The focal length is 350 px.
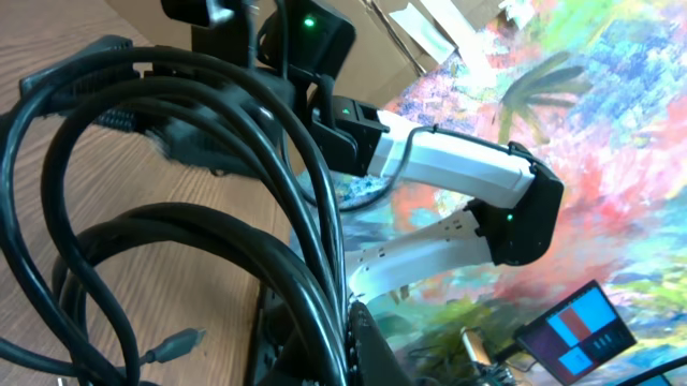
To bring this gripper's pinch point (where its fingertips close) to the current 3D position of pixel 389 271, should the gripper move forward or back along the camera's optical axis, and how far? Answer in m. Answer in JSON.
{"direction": "forward", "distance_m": 0.356}

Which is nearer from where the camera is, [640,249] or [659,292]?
[640,249]

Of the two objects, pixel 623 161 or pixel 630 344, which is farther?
pixel 630 344

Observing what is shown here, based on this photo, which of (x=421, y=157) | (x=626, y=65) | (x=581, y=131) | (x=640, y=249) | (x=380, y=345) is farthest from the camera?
(x=640, y=249)

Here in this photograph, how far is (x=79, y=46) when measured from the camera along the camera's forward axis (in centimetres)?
60.1

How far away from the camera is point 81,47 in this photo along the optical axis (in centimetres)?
60.2

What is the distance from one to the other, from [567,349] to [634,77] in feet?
3.533

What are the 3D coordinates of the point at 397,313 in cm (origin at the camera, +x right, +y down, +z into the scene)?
(21.9, 49.7, 144.2)

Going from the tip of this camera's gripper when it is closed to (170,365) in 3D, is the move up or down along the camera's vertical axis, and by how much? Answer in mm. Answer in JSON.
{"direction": "down", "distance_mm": 164}

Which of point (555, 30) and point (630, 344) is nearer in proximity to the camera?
point (555, 30)

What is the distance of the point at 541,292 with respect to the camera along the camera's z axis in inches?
55.97

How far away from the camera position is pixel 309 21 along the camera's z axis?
0.913ft

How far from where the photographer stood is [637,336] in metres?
1.622

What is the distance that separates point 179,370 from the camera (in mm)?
404

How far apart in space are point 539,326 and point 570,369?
37.2 cm

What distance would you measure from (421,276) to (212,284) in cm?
30.7

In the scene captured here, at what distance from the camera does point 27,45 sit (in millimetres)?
512

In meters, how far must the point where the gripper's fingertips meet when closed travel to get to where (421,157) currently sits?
0.283

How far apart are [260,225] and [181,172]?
0.602ft

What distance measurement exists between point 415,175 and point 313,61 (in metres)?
0.156

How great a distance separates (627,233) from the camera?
1.266 meters

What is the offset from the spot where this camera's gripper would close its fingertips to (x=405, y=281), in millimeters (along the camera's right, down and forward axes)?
(81, 82, 364)

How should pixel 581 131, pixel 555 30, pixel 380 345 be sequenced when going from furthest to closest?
pixel 581 131
pixel 555 30
pixel 380 345

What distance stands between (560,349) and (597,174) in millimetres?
762

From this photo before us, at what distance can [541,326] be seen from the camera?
132.9cm

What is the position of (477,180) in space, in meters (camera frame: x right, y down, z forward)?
(0.145, -0.014, 0.383)

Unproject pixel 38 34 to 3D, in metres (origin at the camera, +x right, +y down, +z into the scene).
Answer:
(-0.479, -0.248, 0.540)
